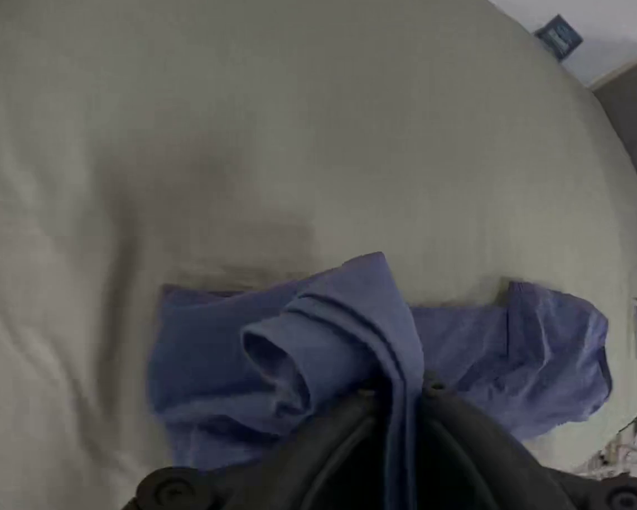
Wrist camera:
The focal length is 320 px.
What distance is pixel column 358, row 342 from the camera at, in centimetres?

10.1 centimetres

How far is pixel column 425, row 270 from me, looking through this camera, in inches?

10.2 inches

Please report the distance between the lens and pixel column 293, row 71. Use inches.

10.6 inches

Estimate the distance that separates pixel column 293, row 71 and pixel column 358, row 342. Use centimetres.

26.4 centimetres

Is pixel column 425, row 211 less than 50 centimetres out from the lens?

Yep

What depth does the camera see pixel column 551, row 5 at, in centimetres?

60.3 centimetres

